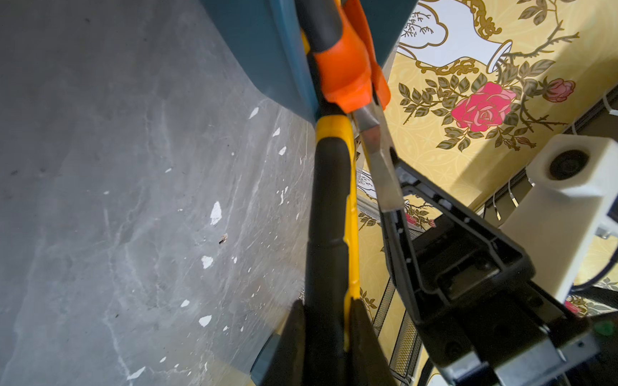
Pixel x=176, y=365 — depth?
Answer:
26.1 cm
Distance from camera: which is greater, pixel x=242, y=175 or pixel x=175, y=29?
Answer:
pixel x=242, y=175
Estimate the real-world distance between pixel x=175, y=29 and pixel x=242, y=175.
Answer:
11.4 cm
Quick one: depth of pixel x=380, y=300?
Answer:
83.5 cm
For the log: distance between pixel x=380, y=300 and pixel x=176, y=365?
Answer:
71.3 cm
